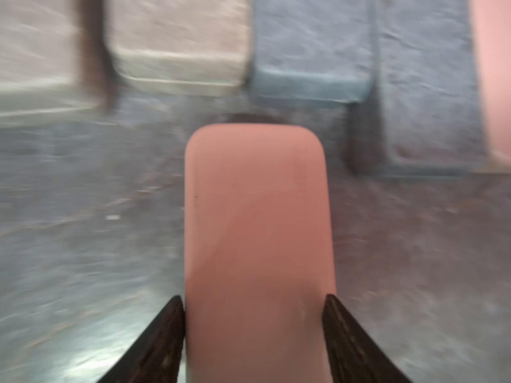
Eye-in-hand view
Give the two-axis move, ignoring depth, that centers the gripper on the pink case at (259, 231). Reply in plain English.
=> I'd say 0.1 in right and 1.2 in up.
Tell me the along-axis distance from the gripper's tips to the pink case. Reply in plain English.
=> Something like 0.5 in.
